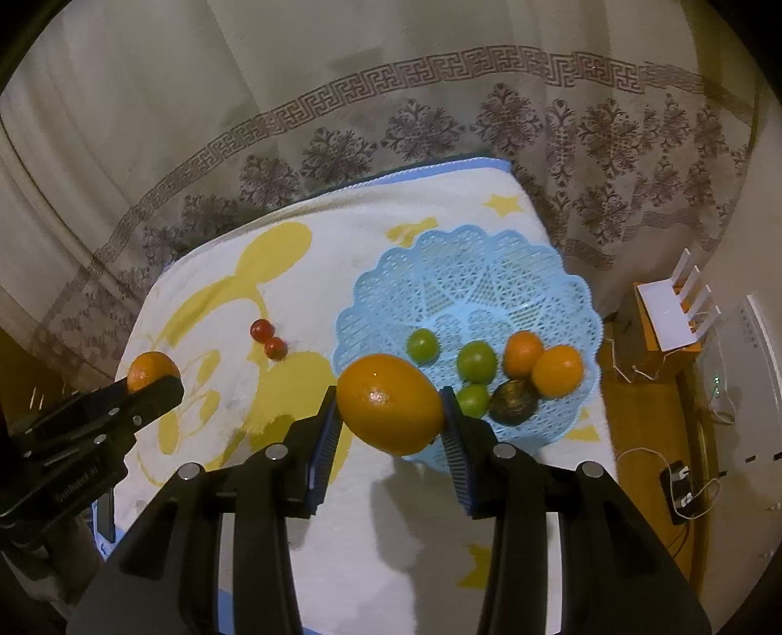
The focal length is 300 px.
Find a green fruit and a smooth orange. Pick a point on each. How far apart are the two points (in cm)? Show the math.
Green fruit: pixel (476, 362), depth ≈ 22.8 cm
Smooth orange: pixel (389, 404), depth ≈ 10.0 cm
Gap in the image plane ≈ 6.9 cm
Depth gap = 22.8 − 10.0 = 12.8 cm
Straight-line distance = √(gap in the image plane² + depth gap²) = √(6.9² + 12.8²) = 14.5 cm
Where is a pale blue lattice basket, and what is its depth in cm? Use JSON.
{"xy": [468, 285], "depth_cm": 28.9}
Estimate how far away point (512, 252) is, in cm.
25.9
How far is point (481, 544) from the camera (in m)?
0.17
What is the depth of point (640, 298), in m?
0.65
